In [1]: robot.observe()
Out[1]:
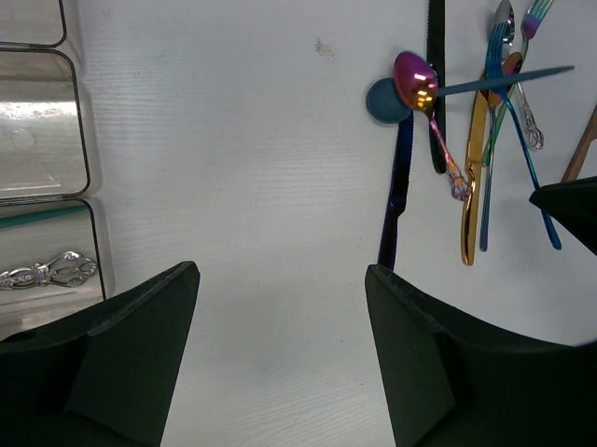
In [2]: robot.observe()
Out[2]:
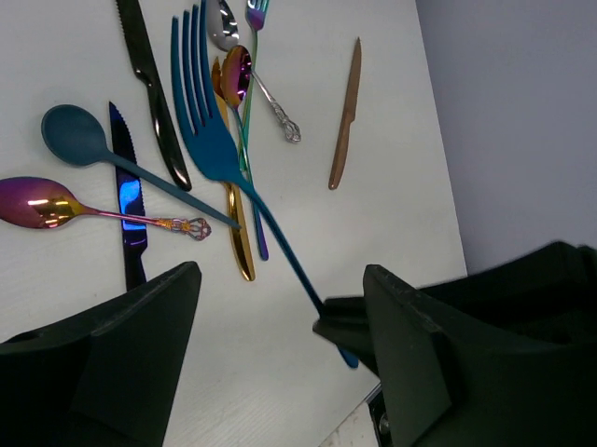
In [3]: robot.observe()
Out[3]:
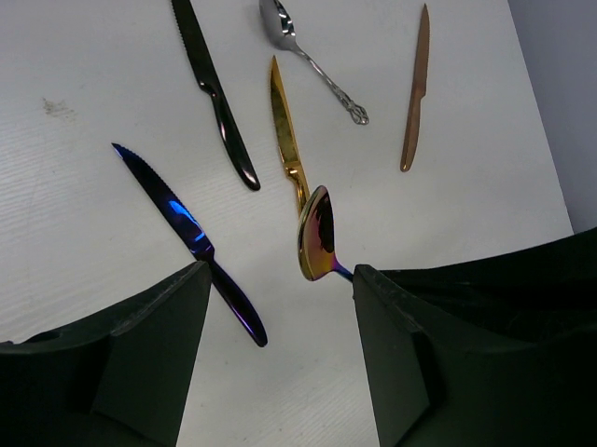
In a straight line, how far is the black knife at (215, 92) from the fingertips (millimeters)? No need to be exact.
226 mm
